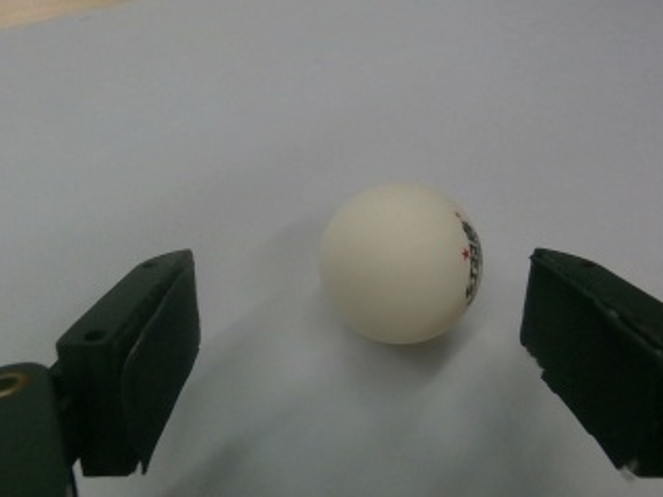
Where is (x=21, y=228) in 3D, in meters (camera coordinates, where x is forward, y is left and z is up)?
(0.129, 0.092, 0.006)

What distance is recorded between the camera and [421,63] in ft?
0.683

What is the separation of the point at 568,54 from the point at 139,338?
0.246 metres

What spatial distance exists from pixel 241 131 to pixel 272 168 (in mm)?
22

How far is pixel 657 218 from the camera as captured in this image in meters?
0.165

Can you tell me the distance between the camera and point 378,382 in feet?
0.380

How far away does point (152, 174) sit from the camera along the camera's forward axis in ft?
0.487

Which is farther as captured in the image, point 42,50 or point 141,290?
point 42,50

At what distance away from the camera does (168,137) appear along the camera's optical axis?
159 millimetres

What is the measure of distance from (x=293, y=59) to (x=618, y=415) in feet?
0.585

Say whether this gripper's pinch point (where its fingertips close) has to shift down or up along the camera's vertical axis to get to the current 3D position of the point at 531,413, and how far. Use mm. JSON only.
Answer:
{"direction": "down", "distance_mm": 34}

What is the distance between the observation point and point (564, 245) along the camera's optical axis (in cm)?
15.2

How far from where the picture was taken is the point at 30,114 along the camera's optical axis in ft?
0.516

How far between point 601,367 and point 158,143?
0.145 m

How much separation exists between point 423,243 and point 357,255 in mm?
15

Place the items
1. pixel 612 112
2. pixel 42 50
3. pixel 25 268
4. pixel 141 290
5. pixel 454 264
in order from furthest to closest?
pixel 612 112
pixel 42 50
pixel 25 268
pixel 454 264
pixel 141 290

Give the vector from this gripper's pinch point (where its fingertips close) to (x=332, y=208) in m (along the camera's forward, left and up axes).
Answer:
(0.035, 0.005, 0.021)

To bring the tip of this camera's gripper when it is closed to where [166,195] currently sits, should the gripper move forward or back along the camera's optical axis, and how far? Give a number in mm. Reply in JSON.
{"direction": "forward", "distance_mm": 30}

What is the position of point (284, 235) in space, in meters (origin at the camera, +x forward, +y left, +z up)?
(0.140, 0.015, 0.004)

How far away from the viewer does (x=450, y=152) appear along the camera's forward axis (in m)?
0.173

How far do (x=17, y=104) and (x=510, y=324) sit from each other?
0.607ft

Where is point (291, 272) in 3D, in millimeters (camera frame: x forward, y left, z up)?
(133, 12, -7)

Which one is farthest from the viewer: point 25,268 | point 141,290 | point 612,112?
point 612,112

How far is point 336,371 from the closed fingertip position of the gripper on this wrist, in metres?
0.025

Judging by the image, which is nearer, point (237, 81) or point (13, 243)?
point (13, 243)

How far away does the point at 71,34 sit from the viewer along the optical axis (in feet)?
0.620

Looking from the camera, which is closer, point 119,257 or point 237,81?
point 119,257
